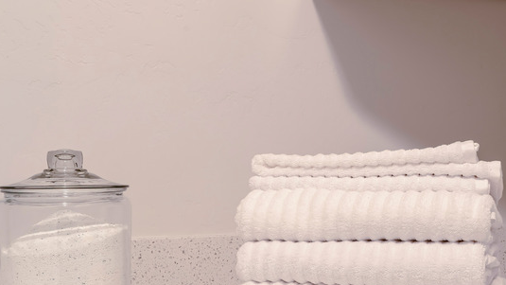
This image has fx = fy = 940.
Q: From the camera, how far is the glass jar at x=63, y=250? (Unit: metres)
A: approx. 1.214 metres
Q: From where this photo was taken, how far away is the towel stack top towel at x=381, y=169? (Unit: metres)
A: approx. 1.243 metres
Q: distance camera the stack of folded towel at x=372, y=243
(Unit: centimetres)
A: approx. 119.8 centimetres
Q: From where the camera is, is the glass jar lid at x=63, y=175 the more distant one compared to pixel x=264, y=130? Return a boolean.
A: false
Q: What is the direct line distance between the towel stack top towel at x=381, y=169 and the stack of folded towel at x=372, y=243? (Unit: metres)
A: approx. 0.107 metres
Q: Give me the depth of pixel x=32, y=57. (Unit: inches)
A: approx. 56.6 inches
